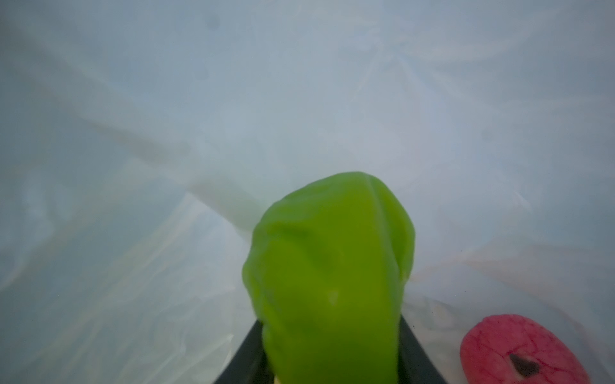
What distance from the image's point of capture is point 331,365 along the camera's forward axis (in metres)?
0.066

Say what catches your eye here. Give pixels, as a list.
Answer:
- lumpy green fruit (332, 266)
- pinkish-red fruit (519, 352)

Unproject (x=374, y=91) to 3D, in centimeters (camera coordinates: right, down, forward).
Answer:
(7.3, -13.1, 31.8)

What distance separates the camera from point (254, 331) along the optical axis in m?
0.072

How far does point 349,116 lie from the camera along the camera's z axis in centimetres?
32.5

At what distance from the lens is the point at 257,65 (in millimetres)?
322

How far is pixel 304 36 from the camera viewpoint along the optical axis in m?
0.311

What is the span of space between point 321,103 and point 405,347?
30.6 cm

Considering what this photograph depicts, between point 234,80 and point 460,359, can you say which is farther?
point 234,80

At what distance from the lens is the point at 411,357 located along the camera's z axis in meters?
0.062

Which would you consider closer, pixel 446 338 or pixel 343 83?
pixel 446 338

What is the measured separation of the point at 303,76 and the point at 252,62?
0.081 metres

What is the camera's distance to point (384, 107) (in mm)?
319

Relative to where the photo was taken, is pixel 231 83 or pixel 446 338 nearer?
pixel 446 338

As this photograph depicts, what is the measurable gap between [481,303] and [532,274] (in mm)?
58

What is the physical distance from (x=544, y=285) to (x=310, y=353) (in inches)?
10.29

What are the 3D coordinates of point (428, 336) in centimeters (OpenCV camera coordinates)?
(10.5, 14.4, 21.9)

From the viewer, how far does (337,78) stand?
31.8 centimetres
